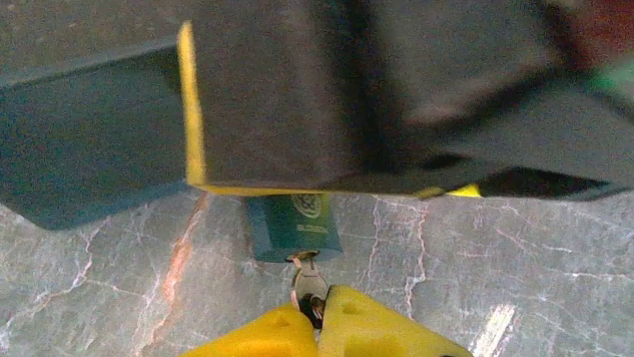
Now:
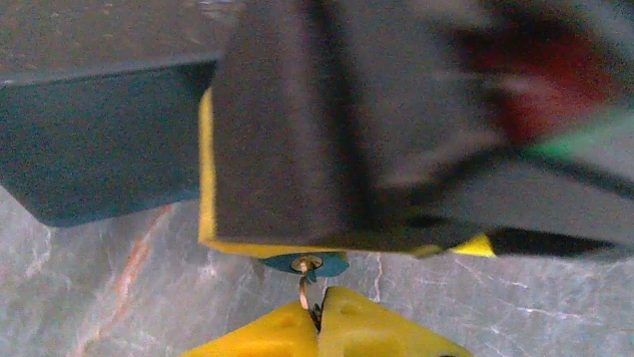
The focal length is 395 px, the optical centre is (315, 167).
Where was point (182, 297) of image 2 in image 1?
[229, 294]
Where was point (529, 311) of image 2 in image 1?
[575, 275]
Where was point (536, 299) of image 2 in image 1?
[581, 263]
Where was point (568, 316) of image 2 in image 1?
[615, 277]
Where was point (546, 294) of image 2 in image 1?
[591, 257]
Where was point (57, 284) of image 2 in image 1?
[104, 292]
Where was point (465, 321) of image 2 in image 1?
[512, 291]
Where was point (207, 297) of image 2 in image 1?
[254, 292]
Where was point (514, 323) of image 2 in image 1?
[561, 289]
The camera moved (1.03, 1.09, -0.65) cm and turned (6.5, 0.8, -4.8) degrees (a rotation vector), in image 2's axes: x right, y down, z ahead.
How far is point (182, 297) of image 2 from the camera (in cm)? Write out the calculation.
In image 1: (229, 294)
Lens distortion: small
Without the rotation = (229, 294) rotated by (-6.5, -0.8, 4.8) degrees = (207, 338)
Disparity in y = 338 - 297 = 41 px
Pixels from centre = 338 - 167 = 171 px
Depth = (focal length × move down - pixels from centre × move ahead) / disparity = (395 × 1.09 - 171 × (-0.65)) / 41 = (430.55 - (-111.15)) / 41 = 541.7 / 41 = 13.2 cm
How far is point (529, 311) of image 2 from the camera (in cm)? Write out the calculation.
In image 1: (575, 275)
Lens distortion: small
Without the rotation = (575, 275) rotated by (-6.5, -0.8, 4.8) degrees = (566, 346)
Disparity in x = 566 - 529 = 37 px
Pixels from centre = 566 - 315 = 251 px
Depth = (focal length × move right - pixels from centre × move ahead) / disparity = (395 × 1.03 - 251 × (-0.65)) / 37 = (406.85 - (-163.15)) / 37 = 570 / 37 = 15.4 cm
